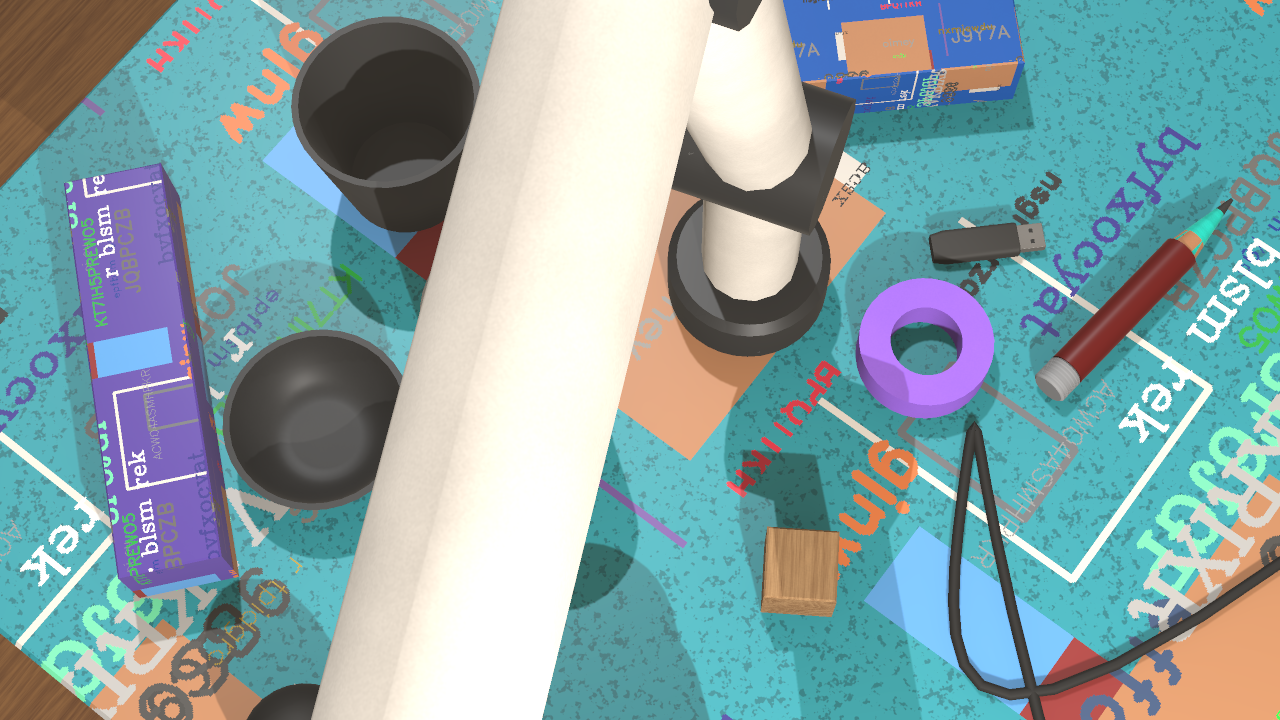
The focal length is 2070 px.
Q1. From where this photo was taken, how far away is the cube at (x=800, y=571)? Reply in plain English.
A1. It's 87.3 cm away.

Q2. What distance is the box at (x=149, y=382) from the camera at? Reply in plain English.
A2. Depth: 89.6 cm.

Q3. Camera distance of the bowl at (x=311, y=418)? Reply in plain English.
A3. 92.7 cm.

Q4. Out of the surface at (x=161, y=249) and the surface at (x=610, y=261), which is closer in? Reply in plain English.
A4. The surface at (x=610, y=261), it seems.

